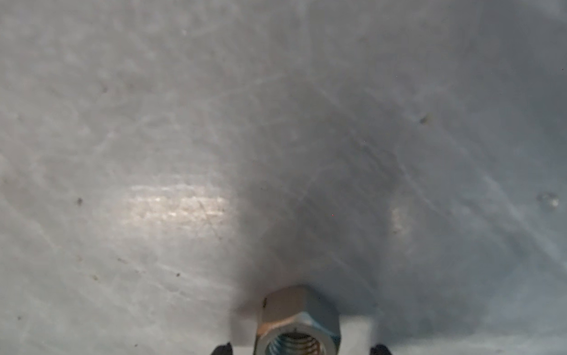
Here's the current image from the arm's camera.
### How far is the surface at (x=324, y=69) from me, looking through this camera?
Approximately 6.7 centimeters

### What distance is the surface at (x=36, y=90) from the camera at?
Approximately 7.4 centimeters

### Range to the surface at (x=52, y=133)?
Approximately 7.8 centimeters

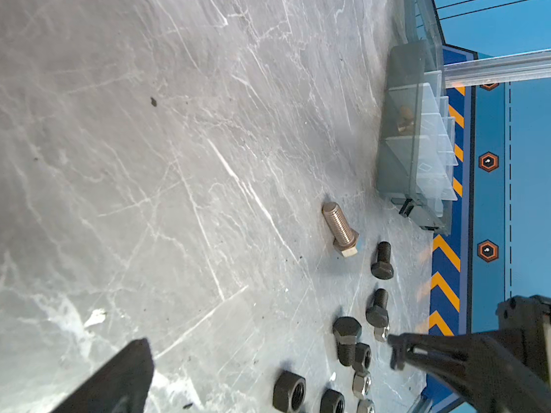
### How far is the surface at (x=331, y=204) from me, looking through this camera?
Approximately 29.3 centimeters

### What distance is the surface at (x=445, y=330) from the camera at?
Approximately 75.6 centimeters

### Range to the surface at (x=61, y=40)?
Approximately 12.7 centimeters

